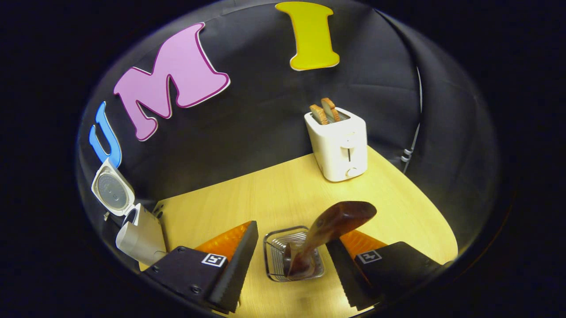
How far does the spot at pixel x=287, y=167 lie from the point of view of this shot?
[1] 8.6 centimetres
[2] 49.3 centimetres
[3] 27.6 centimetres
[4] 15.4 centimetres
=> [2] 49.3 centimetres
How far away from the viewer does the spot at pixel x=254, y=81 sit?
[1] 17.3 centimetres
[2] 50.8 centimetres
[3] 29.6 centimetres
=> [3] 29.6 centimetres
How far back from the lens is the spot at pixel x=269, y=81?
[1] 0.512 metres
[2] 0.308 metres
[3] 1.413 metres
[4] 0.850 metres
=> [2] 0.308 metres
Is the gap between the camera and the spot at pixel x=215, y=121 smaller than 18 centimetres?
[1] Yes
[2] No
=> [2] No
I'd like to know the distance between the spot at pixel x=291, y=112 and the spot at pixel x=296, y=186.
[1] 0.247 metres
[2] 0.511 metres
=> [1] 0.247 metres
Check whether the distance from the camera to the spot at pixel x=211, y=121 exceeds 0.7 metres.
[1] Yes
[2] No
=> [2] No
